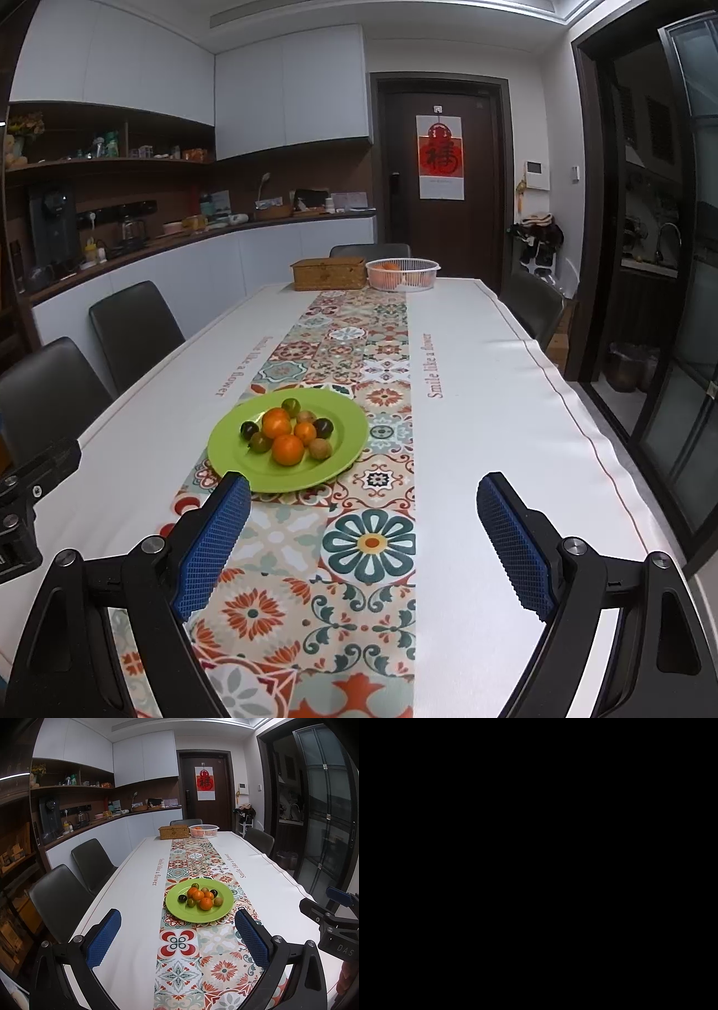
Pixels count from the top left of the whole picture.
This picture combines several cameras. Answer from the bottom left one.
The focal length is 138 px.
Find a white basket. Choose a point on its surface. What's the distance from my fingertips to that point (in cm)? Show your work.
Where the fingertips would meet: pixel (177, 907), depth ~ 13.1 cm
White basket: pixel (204, 830), depth ~ 107.1 cm
Forward = object depth - fingertip depth = 107.1 - 13.1 = 94.0 cm
Right of the fingertips ~ 20.9 cm
Down from the fingertips ~ -35.9 cm
Total distance = sqrt(forward**2 + right**2 + down**2) = sqrt(94.0**2 + 20.9**2 + (-35.9)**2) = 102.8 cm
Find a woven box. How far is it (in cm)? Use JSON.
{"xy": [174, 832], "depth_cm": 115.1}
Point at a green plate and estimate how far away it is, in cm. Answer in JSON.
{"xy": [193, 915], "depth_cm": 37.3}
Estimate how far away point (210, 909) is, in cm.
39.9
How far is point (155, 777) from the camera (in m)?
1.692
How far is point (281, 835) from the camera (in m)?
1.730
